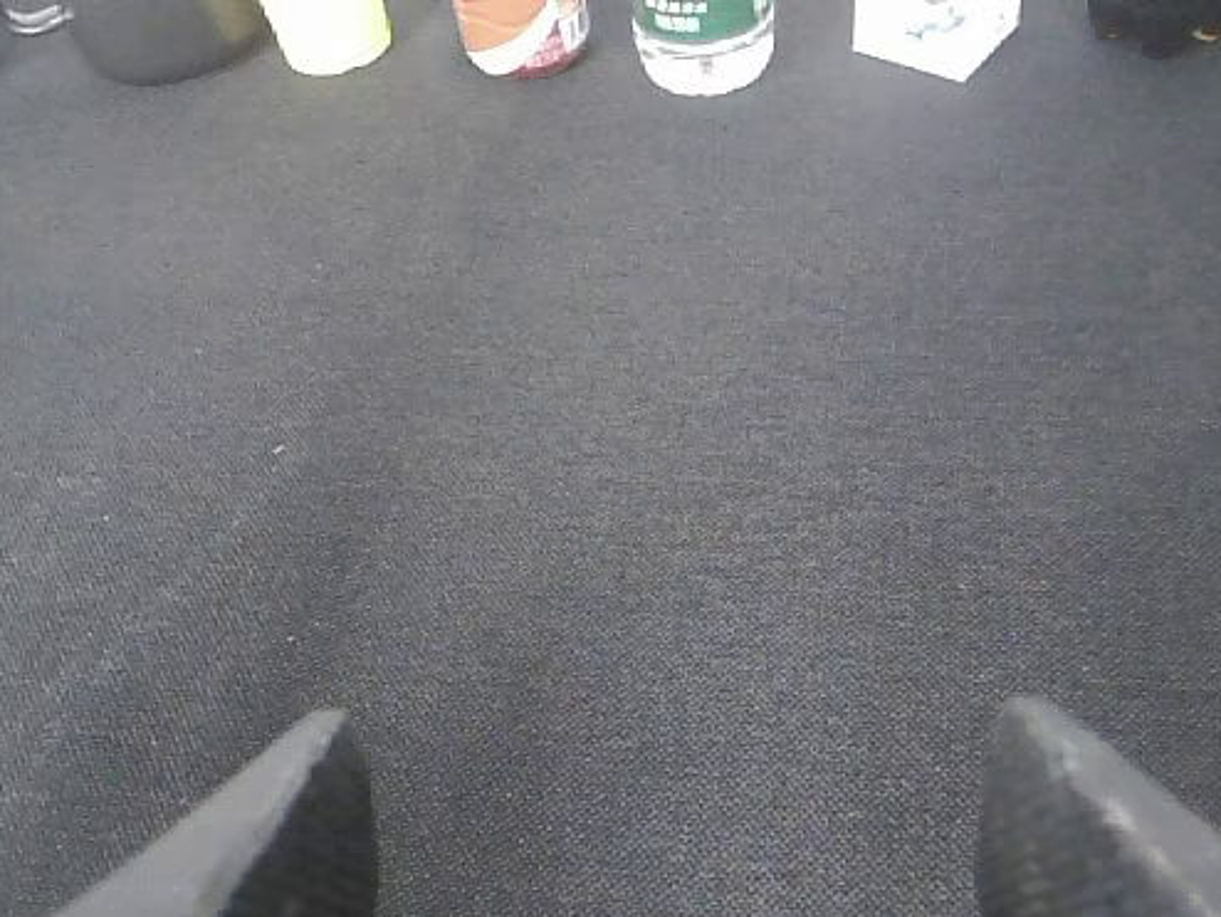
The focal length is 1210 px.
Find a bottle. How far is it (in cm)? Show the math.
Pixel: (700, 48)
Edges: (638, 48), (772, 48)
Span in pixels = 772 - 638 = 134 px
Physical span ≈ 5.4 cm
Distance from the camera = focal length · physical span / span in pixels = 1210 · 5.4 / 134 = 48.8 cm
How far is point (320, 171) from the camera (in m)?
0.49
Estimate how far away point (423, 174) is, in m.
0.48
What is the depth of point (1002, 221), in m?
0.43
